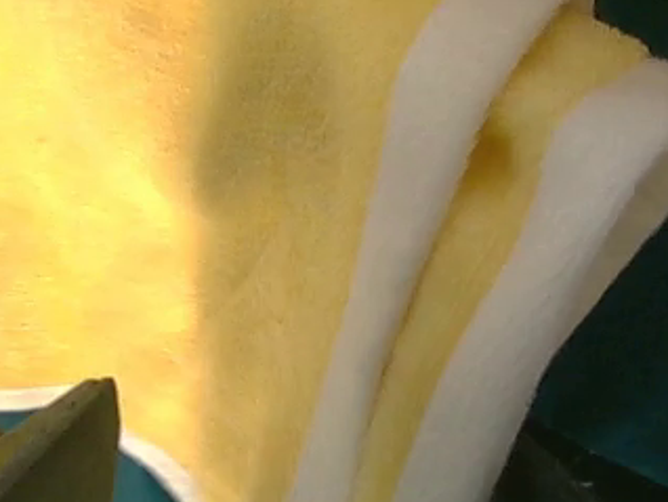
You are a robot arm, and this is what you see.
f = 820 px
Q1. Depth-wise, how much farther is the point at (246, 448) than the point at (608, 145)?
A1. ~2.4in

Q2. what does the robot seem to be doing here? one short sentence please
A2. it seems to be handling or folding a soft cloth.

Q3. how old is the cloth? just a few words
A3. can't tell from the photo

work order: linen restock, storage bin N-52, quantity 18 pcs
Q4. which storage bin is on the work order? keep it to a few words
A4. bin N-52

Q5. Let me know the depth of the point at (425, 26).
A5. ~5.0in

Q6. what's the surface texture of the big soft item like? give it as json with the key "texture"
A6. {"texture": "fuzzy"}

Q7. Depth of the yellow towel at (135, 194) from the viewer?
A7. ~7.4in

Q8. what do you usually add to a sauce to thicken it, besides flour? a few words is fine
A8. cornstarch mixed with water

